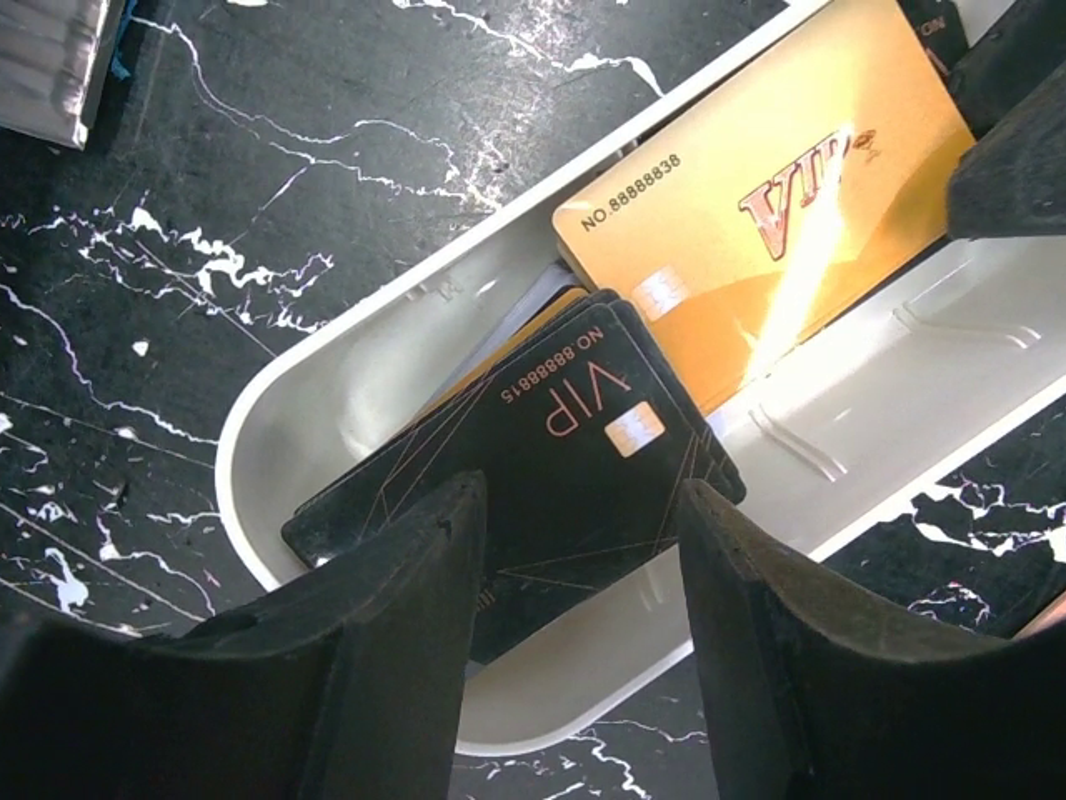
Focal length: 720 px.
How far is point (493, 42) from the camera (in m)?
0.20
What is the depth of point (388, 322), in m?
0.21
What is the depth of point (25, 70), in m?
0.17
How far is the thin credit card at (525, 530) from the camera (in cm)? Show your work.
Real size ≈ 5.3 cm
Opposite edges: (438, 408), (576, 602)
Apparent size = √((576 - 438)² + (602 - 408)²) = 238 px
Depth = focal length × real size / apparent size = 720 × 5.3 / 238 = 16.0 cm
